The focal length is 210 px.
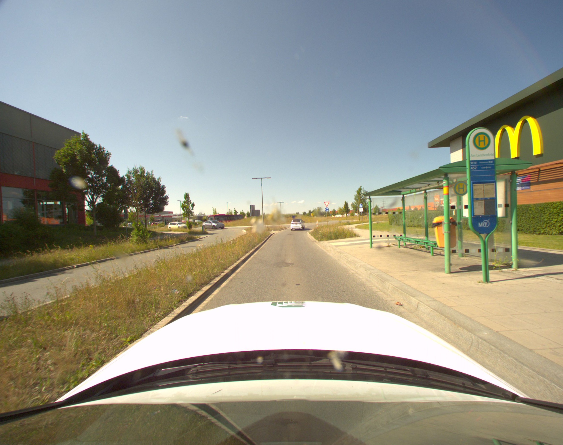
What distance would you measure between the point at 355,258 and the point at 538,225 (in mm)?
9597

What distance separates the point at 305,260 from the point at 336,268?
172cm

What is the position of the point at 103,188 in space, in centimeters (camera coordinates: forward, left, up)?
(1811, 1566, 280)

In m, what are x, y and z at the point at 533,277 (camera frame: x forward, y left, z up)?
(4.13, -4.86, -1.09)

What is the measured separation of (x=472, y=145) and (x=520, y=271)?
294 cm

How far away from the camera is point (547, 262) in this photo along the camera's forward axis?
512 cm

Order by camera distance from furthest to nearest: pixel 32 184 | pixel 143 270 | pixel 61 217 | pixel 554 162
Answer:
pixel 61 217
pixel 32 184
pixel 554 162
pixel 143 270

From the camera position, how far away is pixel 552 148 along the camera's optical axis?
1391cm

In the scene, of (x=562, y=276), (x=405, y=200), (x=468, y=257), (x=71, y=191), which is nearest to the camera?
(x=562, y=276)

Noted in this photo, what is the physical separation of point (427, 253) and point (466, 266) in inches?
73.8

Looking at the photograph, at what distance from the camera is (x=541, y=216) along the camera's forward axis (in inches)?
377

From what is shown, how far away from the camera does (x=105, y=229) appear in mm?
24470

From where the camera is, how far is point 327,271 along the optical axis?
6313 millimetres

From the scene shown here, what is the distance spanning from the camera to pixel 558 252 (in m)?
5.95

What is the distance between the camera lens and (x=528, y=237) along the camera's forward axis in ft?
28.1

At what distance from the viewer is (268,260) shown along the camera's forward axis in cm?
844

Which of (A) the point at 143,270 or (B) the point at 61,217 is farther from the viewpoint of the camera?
(B) the point at 61,217

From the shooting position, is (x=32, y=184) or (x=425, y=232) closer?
(x=425, y=232)

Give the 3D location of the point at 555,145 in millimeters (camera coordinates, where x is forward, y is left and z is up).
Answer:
(13713, -17607, 4855)

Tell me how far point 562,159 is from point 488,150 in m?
15.4

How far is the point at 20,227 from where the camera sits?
42.7ft

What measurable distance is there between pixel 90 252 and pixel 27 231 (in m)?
5.99

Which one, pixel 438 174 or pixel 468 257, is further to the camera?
pixel 468 257
